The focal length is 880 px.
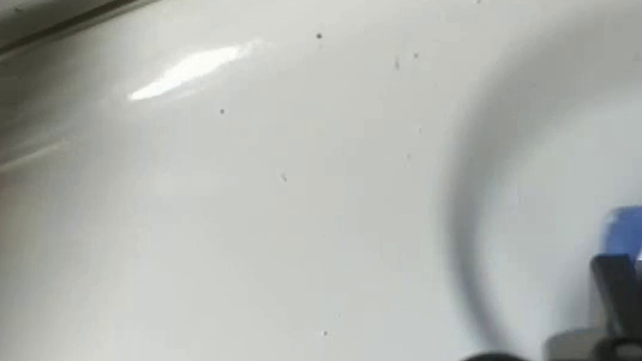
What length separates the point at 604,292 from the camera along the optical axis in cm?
14.8

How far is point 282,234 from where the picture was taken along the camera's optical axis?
0.24m

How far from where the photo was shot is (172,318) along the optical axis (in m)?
0.25

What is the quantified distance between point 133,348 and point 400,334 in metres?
0.07

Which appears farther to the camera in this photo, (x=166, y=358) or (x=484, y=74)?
(x=166, y=358)

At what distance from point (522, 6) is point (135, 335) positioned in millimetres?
139

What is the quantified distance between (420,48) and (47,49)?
3.81 inches

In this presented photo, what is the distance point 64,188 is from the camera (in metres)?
0.25

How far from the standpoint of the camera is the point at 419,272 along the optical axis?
0.23 metres

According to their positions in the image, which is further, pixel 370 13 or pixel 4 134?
pixel 4 134

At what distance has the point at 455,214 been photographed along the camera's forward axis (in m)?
0.23

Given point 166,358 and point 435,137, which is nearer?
point 435,137

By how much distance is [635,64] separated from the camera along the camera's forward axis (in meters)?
0.21

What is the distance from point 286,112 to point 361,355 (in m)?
0.07

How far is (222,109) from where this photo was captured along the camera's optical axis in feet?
0.77

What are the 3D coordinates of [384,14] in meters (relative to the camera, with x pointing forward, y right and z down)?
(0.220, 0.016, -0.041)

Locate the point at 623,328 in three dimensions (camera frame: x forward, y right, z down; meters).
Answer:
(0.132, 0.047, 0.023)

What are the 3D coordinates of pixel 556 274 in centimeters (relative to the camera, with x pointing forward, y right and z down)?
(22.7, 6.2, 2.5)

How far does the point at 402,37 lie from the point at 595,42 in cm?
4.8

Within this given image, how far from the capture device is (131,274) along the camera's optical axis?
0.829ft

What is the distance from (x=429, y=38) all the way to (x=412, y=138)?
0.03 metres
